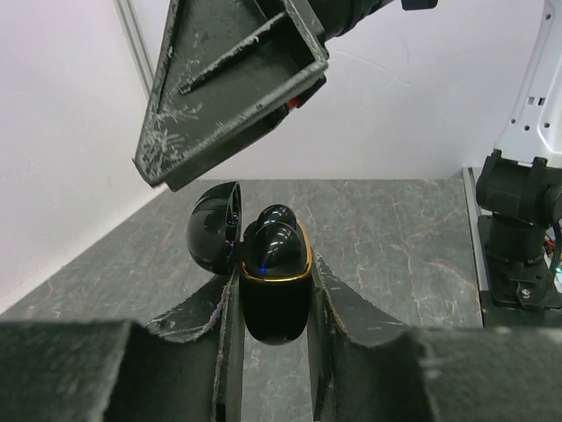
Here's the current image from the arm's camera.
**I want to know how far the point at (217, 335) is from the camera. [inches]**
2.8 in

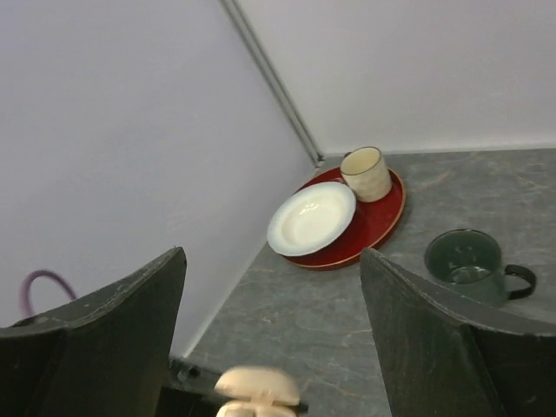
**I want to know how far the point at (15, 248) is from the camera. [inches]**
21.0 in

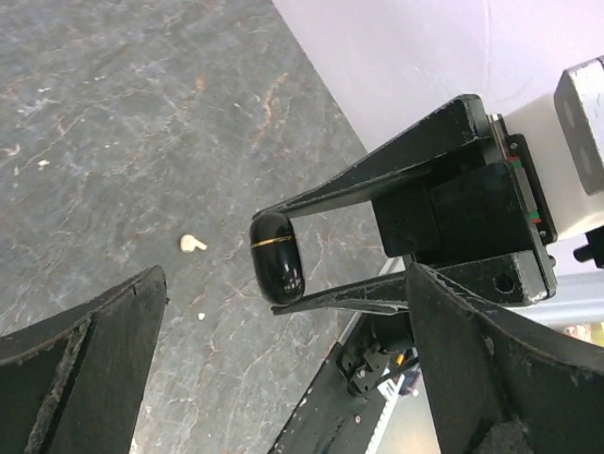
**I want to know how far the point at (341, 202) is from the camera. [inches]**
9.1 in

